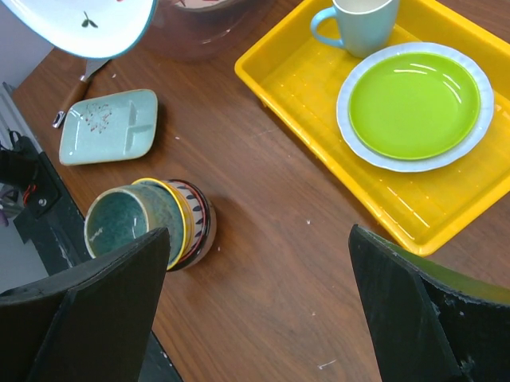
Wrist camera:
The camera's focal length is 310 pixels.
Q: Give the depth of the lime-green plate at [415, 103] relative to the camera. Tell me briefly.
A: Depth: 40.0 centimeters.
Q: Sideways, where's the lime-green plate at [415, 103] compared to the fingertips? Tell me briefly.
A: From here, 19.9 centimeters to the right.
